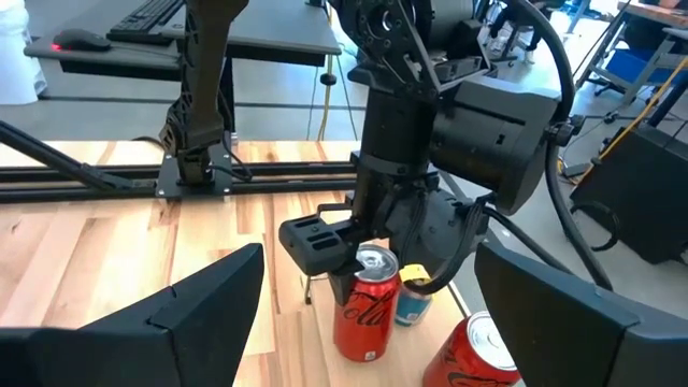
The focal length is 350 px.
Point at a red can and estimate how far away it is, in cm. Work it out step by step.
Location: (363, 317)
Edges: (348, 299), (395, 309)
Size in the image = √((395 − 348)² + (309 − 299)²) = 48 px
Actual size ≈ 4.9 cm
Depth = focal length × actual size / size in the image = 350 × 4.9 / 48 = 35.7 cm
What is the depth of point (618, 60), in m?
3.393
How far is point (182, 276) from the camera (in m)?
0.498
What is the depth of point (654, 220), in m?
1.863
